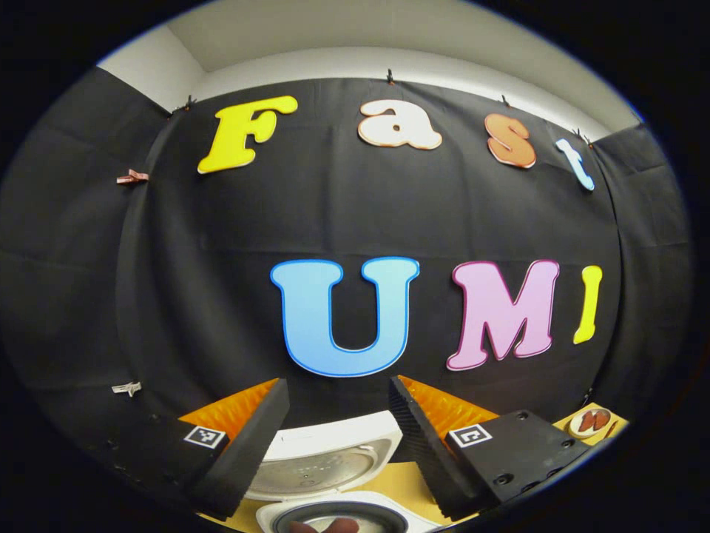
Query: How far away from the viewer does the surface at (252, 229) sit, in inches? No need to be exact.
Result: around 20 inches
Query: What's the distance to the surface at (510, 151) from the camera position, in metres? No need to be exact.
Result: around 0.54 metres
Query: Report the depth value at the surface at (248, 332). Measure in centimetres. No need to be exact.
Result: around 49 centimetres
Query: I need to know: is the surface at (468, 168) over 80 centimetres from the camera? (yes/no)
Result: no
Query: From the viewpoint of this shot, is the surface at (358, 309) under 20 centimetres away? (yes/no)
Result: no
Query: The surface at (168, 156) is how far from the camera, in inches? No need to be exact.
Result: around 21 inches
